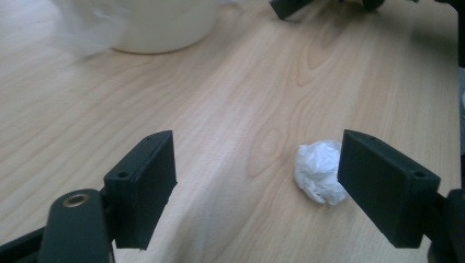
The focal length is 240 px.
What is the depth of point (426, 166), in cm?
17.5
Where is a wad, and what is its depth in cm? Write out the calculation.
Location: (319, 170)
Endpoints: (315, 142), (323, 203)
Apparent size = sqrt((323 - 315)**2 + (203 - 142)**2) = 62 px
Physical size ~ 3.6 cm
Depth = focal length * physical size / apparent size = 240 * 3.6 / 62 = 13.9 cm
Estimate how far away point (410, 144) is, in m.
0.185
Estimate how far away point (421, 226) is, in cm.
6.7
